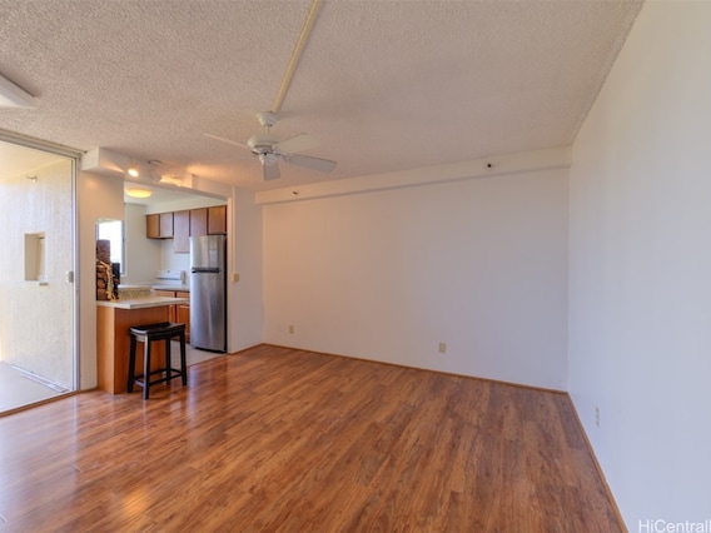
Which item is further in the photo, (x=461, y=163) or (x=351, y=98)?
(x=461, y=163)

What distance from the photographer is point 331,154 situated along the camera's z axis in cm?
333

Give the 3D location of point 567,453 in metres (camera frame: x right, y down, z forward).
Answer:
(1.50, 1.33, 2.31)

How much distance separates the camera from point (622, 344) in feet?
5.75

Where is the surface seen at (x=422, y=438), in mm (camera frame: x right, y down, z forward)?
(509, 1336, 2457)

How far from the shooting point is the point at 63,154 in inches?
118

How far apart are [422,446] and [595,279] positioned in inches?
68.2

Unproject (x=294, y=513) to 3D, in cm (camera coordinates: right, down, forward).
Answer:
(-33, 133, 167)

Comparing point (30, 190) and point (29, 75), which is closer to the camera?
point (29, 75)

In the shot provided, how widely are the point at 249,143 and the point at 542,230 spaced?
302 centimetres

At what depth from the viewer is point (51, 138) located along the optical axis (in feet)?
9.05

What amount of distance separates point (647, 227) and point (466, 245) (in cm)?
231

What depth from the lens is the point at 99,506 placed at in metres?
1.65

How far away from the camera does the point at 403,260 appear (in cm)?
411

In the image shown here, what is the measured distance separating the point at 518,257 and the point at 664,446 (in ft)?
7.96

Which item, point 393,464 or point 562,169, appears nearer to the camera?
point 393,464

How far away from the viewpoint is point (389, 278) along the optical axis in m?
4.20

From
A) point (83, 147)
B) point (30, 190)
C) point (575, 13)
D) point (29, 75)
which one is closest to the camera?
point (575, 13)

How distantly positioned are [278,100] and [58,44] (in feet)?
3.85

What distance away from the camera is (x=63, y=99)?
2.09 metres

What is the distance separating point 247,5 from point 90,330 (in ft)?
11.5

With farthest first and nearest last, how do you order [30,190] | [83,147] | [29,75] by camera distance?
[30,190]
[83,147]
[29,75]

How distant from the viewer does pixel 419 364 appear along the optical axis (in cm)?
402
